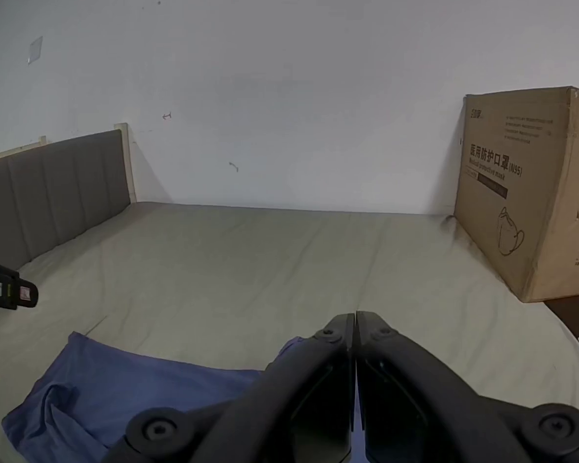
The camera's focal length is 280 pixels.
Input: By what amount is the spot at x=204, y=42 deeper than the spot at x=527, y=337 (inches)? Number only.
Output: 22.8
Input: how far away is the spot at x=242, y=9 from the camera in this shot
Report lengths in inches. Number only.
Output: 34.6
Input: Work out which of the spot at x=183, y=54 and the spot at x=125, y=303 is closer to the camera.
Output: spot at x=125, y=303
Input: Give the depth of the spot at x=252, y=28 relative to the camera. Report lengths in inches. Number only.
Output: 35.6
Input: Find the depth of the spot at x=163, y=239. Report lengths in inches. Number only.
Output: 35.7
